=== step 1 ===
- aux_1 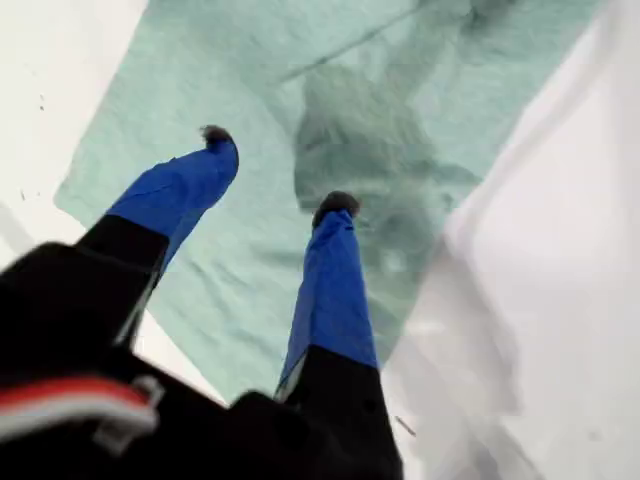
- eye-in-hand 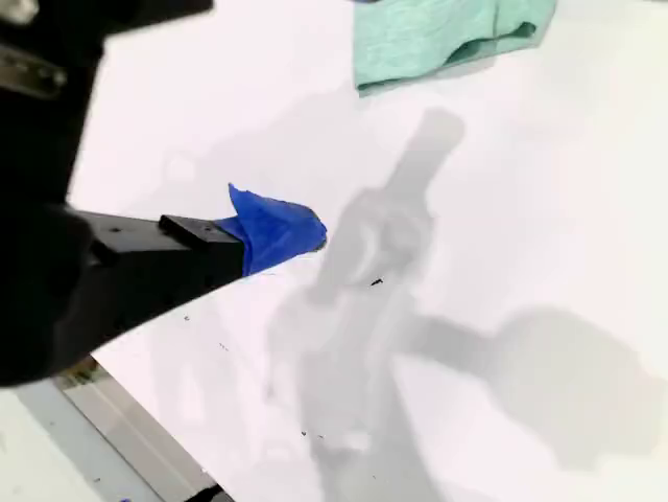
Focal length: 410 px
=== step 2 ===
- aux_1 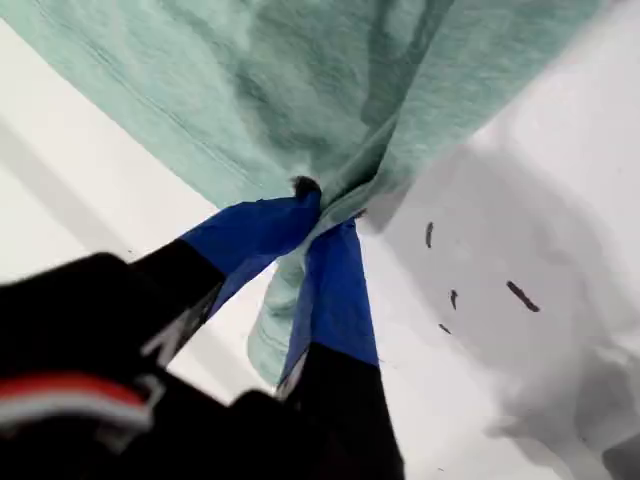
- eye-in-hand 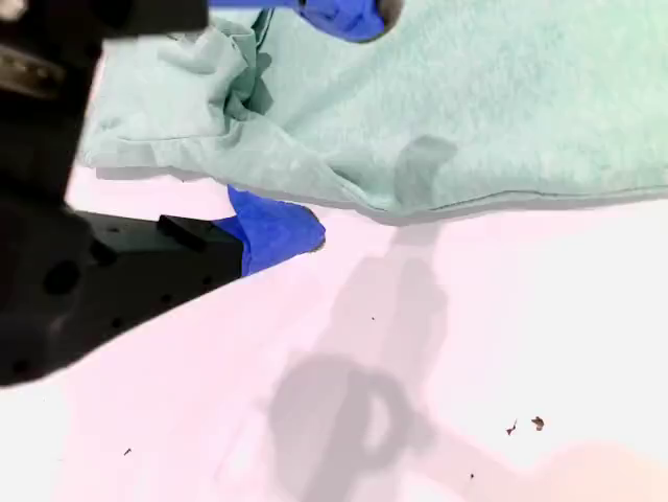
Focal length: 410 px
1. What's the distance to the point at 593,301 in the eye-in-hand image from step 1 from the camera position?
~111 millimeters
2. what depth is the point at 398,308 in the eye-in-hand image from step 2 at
~129 millimeters
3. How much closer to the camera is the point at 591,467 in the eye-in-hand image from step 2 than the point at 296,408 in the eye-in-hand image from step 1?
82 millimeters
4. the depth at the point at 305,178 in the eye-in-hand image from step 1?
~167 millimeters
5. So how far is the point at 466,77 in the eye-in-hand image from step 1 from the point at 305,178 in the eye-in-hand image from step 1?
~70 millimeters
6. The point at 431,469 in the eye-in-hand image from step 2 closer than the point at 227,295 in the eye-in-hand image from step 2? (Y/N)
Y
